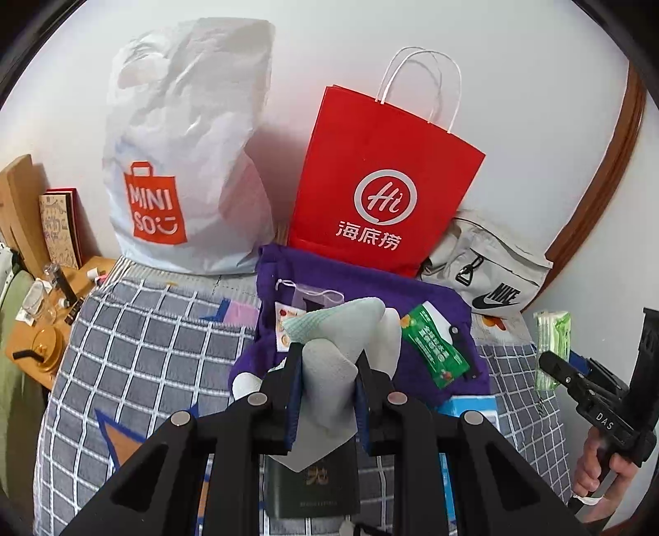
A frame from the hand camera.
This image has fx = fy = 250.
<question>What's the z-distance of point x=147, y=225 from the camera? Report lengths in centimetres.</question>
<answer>23.5</answer>
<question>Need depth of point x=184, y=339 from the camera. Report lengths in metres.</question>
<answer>0.269</answer>
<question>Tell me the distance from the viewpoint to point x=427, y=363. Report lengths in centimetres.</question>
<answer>34.2</answer>
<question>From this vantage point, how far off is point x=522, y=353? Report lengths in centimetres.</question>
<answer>43.1</answer>
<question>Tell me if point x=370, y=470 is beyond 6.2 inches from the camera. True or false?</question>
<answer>true</answer>
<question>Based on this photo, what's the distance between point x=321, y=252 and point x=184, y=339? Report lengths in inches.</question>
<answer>9.2</answer>
